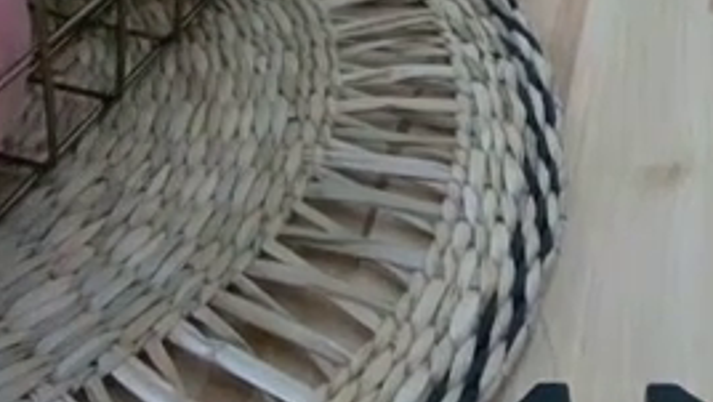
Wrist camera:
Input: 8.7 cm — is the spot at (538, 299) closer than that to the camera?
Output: no
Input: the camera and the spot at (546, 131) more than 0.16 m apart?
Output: yes
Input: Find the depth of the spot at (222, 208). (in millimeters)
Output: 224
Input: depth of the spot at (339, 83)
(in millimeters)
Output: 257
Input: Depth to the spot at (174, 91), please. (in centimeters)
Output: 25.6
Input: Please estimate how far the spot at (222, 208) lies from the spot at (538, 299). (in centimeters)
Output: 8.1
